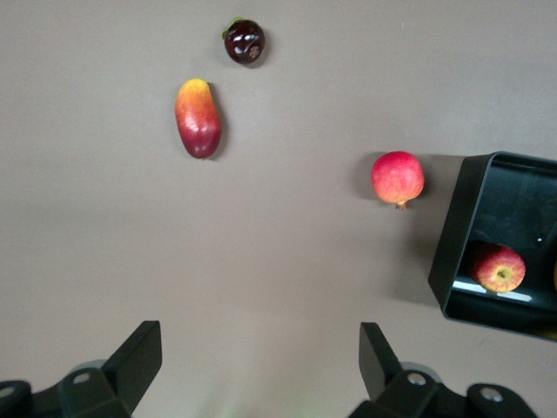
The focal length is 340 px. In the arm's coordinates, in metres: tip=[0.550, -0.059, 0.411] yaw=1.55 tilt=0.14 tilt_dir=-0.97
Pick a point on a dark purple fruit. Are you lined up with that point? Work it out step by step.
Dark purple fruit: pixel (244, 41)
Where the gripper would land: (302, 208)
Error right in the picture ~ -0.079 m
Error up in the picture ~ 0.252 m
Picture right, in the arm's axes = (cos(yaw), sin(yaw)) = (cos(1.55), sin(1.55)) = (0.021, 1.000)
Picture up, in the arm's axes = (-sin(yaw), cos(yaw)) = (-1.000, 0.021)
Move = error right * picture right + error up * picture up = -0.079 * (0.021, 1.000) + 0.252 * (-1.000, 0.021) = (-0.254, -0.074) m
New position = tip + move = (0.550, -0.059) + (-0.254, -0.074) = (0.296, -0.133) m
Length of the move = sqrt((-0.254)**2 + (-0.074)**2) = 0.265 m
Lined up (within 0.02 m)? 0.265 >= 0.02, so no
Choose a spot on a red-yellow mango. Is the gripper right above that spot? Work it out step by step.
Red-yellow mango: pixel (198, 117)
Where the gripper would land: (302, 208)
Error right in the picture ~ -0.153 m
Error up in the picture ~ 0.149 m
Picture right, in the arm's axes = (cos(yaw), sin(yaw)) = (cos(1.55), sin(1.55)) = (0.021, 1.000)
Picture up, in the arm's axes = (-sin(yaw), cos(yaw)) = (-1.000, 0.021)
Move = error right * picture right + error up * picture up = -0.153 * (0.021, 1.000) + 0.149 * (-1.000, 0.021) = (-0.152, -0.150) m
New position = tip + move = (0.550, -0.059) + (-0.152, -0.150) = (0.398, -0.209) m
Length of the move = sqrt((-0.152)**2 + (-0.150)**2) = 0.214 m
Lined up (within 0.02 m)? 0.214 >= 0.02, so no
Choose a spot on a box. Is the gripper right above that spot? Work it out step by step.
Box: pixel (459, 228)
Where the gripper would land: (302, 208)
Error right in the picture ~ 0.229 m
Error up in the picture ~ -0.018 m
Picture right, in the arm's axes = (cos(yaw), sin(yaw)) = (cos(1.55), sin(1.55)) = (0.021, 1.000)
Picture up, in the arm's axes = (-sin(yaw), cos(yaw)) = (-1.000, 0.021)
Move = error right * picture right + error up * picture up = 0.229 * (0.021, 1.000) + (-0.018) * (-1.000, 0.021) = (0.023, 0.229) m
New position = tip + move = (0.550, -0.059) + (0.023, 0.229) = (0.573, 0.170) m
Length of the move = sqrt(0.023**2 + 0.229**2) = 0.230 m
Lined up (within 0.02 m)? 0.230 >= 0.02, so no
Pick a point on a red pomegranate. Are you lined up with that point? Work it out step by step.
Red pomegranate: pixel (398, 178)
Where the gripper would land: (302, 208)
Error right in the picture ~ 0.139 m
Error up in the picture ~ 0.056 m
Picture right, in the arm's axes = (cos(yaw), sin(yaw)) = (cos(1.55), sin(1.55)) = (0.021, 1.000)
Picture up, in the arm's axes = (-sin(yaw), cos(yaw)) = (-1.000, 0.021)
Move = error right * picture right + error up * picture up = 0.139 * (0.021, 1.000) + 0.056 * (-1.000, 0.021) = (-0.053, 0.140) m
New position = tip + move = (0.550, -0.059) + (-0.053, 0.140) = (0.497, 0.081) m
Length of the move = sqrt((-0.053)**2 + 0.140**2) = 0.150 m
Lined up (within 0.02 m)? 0.150 >= 0.02, so no
